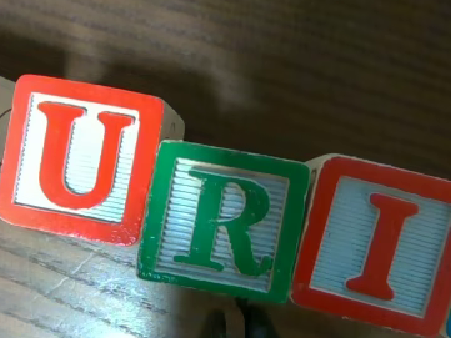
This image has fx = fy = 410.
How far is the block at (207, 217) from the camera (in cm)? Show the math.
Physical span ≈ 2.9 cm
Endpoints: (148, 207), (298, 234)
Apparent span = √((298 − 148)² + (234 − 207)²) = 152 px
Distance = focal length × physical span ÷ apparent span = 410 × 2.9 ÷ 152 = 7.8 cm
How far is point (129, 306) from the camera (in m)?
0.111
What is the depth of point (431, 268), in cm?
7.6
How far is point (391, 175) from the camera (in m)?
0.077
